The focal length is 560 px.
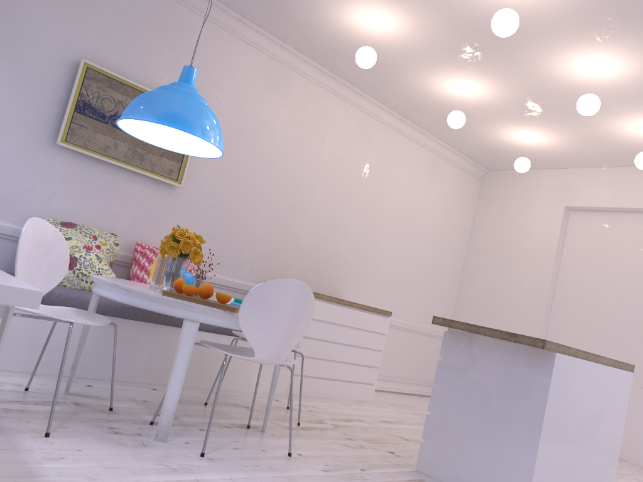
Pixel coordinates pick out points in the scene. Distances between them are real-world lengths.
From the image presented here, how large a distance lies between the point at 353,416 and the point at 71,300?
2168 mm

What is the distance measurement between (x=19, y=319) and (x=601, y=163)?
568cm

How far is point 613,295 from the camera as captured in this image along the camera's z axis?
19.1 feet

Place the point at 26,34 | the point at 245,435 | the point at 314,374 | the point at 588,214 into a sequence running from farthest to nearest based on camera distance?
the point at 588,214
the point at 314,374
the point at 26,34
the point at 245,435

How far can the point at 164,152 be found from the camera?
430 cm

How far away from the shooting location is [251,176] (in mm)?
4909

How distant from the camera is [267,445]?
2829 mm

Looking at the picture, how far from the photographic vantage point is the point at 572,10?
11.6 ft

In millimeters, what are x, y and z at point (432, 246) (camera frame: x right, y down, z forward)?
(1324, 71, 6650)

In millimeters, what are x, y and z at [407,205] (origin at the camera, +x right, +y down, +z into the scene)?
(970, -401, 6300)

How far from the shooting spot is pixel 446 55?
14.7 ft

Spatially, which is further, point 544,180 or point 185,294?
point 544,180

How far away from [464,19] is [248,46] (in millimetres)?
1859

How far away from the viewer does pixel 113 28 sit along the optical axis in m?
4.05

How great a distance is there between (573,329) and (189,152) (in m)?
4.73

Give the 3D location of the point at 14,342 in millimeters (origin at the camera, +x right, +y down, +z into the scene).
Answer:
(-1704, 567, 3093)

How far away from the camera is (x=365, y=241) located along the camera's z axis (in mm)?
5903

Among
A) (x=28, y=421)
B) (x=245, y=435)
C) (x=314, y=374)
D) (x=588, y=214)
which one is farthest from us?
(x=588, y=214)

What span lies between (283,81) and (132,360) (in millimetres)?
2819

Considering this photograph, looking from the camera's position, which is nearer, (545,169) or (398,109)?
(398,109)

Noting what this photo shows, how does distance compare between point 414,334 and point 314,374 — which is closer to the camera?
point 314,374

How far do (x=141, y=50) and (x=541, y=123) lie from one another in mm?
3667

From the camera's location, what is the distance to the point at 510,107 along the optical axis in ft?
16.9
